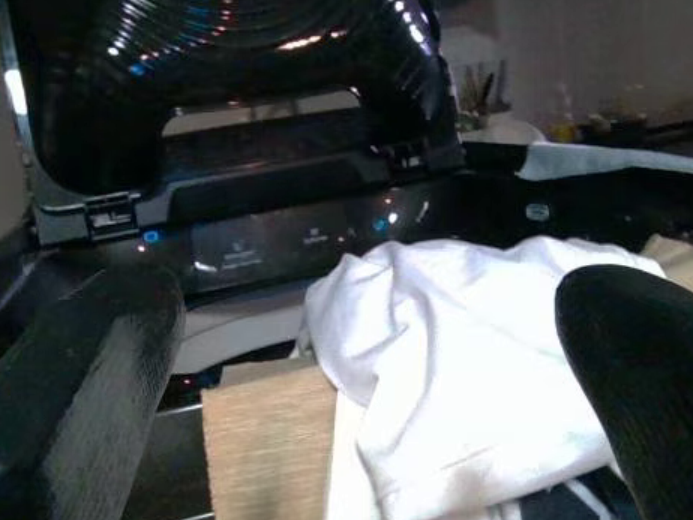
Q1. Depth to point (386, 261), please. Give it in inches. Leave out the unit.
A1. 12.6

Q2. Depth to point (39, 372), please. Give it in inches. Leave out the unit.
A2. 2.6

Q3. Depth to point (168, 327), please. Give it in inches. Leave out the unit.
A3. 3.8

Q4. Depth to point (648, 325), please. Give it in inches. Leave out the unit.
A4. 3.2

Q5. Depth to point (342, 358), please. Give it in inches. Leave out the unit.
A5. 10.9

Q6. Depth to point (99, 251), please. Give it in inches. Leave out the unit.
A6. 23.7

